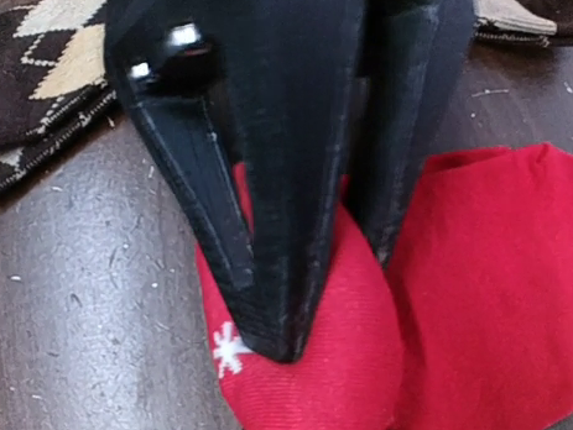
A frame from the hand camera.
Point [571, 142] sits 13.5 cm from the camera.
Point [431, 3] sits 6.7 cm from the camera.
Point [464, 199] sits 11.1 cm from the camera.
